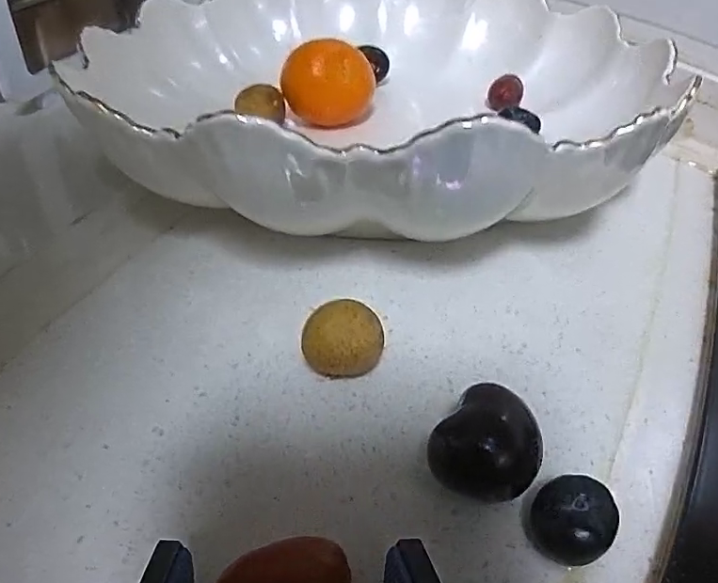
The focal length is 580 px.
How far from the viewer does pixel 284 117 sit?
271mm

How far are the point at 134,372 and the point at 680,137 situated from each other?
0.335 m

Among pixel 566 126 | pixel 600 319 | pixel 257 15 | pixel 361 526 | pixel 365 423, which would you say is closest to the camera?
pixel 361 526

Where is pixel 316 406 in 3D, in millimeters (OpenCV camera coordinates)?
(-12, 32, 161)

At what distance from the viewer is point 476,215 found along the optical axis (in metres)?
0.174

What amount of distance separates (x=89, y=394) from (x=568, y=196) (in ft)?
0.539

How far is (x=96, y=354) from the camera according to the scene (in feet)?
0.585

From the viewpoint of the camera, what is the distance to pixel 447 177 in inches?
6.04

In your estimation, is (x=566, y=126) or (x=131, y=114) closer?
(x=131, y=114)

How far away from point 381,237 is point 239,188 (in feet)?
0.198

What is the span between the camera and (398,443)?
152mm

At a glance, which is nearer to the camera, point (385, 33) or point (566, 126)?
point (566, 126)

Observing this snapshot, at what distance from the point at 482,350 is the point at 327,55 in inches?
6.33

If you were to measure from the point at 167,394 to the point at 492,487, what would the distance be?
0.321 ft

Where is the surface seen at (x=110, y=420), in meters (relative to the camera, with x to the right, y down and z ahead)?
(-0.073, 0.037, 0.157)

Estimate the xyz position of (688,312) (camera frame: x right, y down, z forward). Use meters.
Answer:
(0.125, 0.003, 0.195)

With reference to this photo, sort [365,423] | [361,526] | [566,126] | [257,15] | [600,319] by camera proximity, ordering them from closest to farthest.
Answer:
1. [361,526]
2. [365,423]
3. [600,319]
4. [566,126]
5. [257,15]

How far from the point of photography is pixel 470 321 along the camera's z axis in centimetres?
18.8

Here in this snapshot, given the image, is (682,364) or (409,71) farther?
(409,71)

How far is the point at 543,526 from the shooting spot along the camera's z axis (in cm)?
12.4

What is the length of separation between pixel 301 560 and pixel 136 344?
0.102 meters

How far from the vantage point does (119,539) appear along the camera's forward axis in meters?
0.128

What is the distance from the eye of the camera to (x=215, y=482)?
142 millimetres
